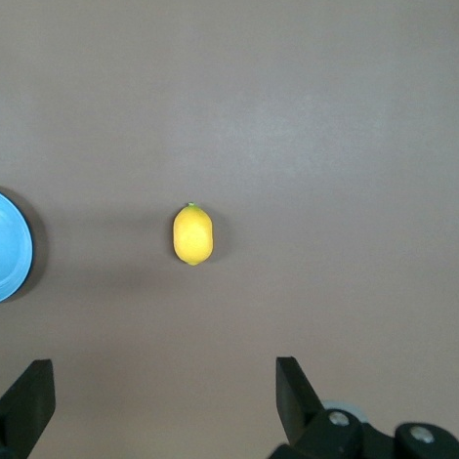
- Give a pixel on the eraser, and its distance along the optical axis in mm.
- not in the image
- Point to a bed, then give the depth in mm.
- not in frame
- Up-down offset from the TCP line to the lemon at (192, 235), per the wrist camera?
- 3 mm up
